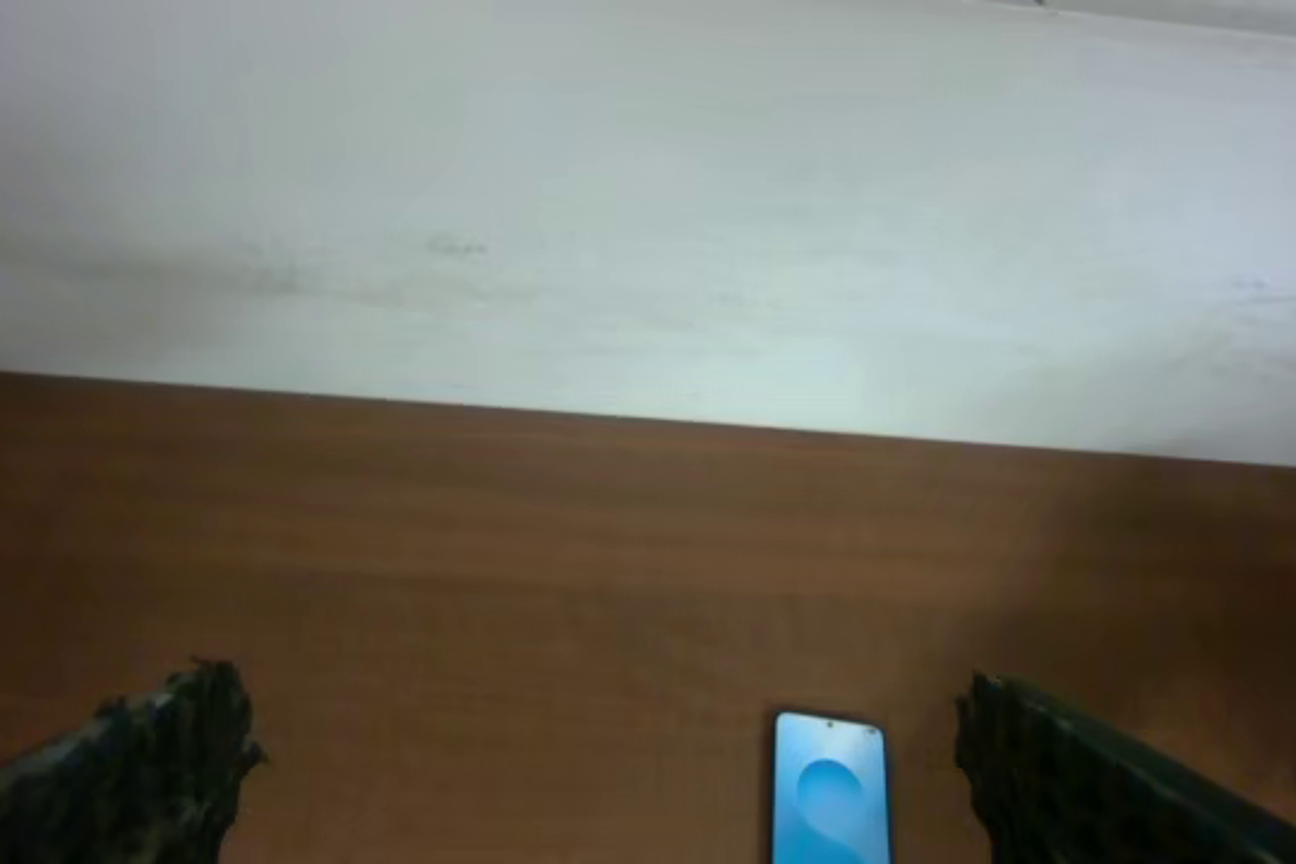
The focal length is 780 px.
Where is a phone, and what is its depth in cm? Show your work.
Position in the image: (826, 769)
Opposite edges: (774, 788), (886, 788)
Size in the image = 886 - 774 = 112 px
Actual size ≈ 7.5 cm
Depth = focal length × actual size / size in the image = 780 × 7.5 / 112 = 52.2 cm
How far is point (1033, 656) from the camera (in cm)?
57.6
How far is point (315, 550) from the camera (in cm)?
56.1
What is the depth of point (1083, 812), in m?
0.077
